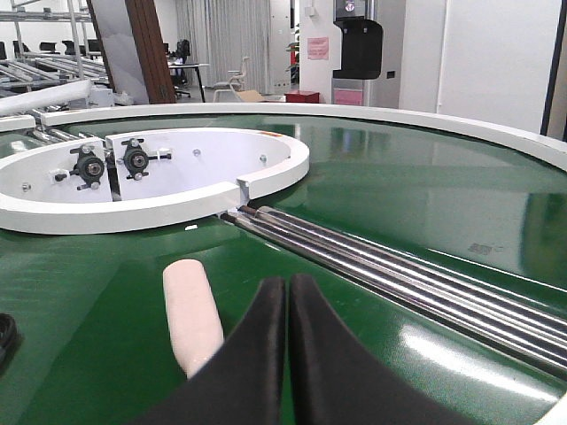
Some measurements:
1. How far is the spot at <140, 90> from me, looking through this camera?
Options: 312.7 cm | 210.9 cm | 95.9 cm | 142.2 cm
210.9 cm
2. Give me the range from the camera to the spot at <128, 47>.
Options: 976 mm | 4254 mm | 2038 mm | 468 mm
2038 mm
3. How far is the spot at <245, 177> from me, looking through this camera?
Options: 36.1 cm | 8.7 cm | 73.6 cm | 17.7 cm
73.6 cm
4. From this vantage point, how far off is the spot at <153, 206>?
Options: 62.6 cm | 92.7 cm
62.6 cm
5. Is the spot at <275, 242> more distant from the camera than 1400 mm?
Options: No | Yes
No
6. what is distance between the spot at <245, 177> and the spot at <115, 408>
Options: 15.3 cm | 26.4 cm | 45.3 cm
45.3 cm
